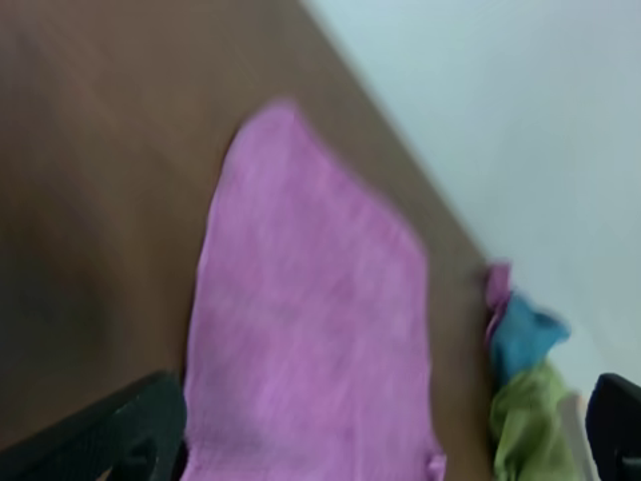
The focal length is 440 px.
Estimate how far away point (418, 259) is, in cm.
56.5
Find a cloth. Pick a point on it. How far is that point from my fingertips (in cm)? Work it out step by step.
Where the fingertips would meet: pixel (378, 395), depth ≈ 9.5 cm
Cloth: pixel (534, 453), depth ≈ 56.8 cm
Forward = object depth − fingertip depth = 56.8 − 9.5 = 47.3 cm
Right of the fingertips ≈ 20.1 cm
Down from the fingertips ≈ 24.6 cm
Straight-line distance = √(forward² + right² + down²) = √(47.3² + 20.1² + 24.6²) = 57.0 cm
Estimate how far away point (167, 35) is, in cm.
29.9
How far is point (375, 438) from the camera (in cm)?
36.3
